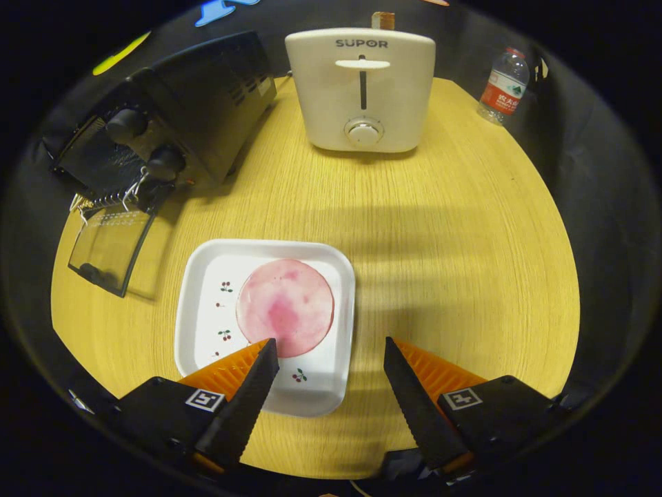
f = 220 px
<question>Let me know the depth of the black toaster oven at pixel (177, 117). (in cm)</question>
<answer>11.7 centimeters.</answer>
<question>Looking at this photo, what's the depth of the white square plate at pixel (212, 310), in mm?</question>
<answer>165 millimeters.</answer>
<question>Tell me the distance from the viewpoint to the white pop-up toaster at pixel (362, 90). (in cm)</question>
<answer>14.6 centimeters.</answer>
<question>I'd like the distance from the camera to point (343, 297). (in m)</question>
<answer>0.160 meters.</answer>
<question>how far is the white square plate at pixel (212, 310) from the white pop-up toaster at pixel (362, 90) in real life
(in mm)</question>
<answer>259 millimeters.</answer>
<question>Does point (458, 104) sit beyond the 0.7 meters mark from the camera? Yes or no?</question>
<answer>No.</answer>
